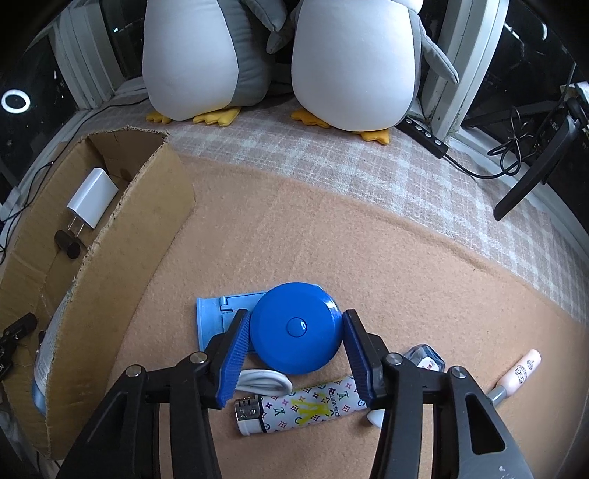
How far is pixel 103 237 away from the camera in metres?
0.082

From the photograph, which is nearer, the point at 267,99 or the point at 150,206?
the point at 150,206

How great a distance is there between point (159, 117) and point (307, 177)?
0.232 meters

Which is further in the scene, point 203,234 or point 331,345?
point 203,234

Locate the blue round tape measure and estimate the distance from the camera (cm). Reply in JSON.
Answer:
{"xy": [294, 327], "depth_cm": 11.2}

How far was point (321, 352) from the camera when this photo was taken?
0.357ft

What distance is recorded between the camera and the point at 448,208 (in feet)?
0.557

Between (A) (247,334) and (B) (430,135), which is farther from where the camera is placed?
(B) (430,135)

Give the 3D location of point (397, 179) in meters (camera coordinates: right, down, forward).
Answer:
(0.091, -0.068, 0.181)

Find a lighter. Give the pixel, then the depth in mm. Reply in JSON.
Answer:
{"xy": [298, 409], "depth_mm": 102}

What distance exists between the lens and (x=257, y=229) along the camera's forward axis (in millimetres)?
156

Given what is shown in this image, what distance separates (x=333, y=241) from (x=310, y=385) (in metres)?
0.094

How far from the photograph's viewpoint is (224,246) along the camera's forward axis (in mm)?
151

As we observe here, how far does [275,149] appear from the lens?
0.637ft

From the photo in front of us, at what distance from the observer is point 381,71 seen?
0.417 feet

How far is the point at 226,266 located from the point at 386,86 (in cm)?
19.0

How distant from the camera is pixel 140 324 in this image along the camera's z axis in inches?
5.00

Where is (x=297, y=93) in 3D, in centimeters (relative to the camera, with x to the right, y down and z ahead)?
(0.2, -15.8, 18.1)

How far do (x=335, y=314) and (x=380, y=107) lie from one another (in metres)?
0.175
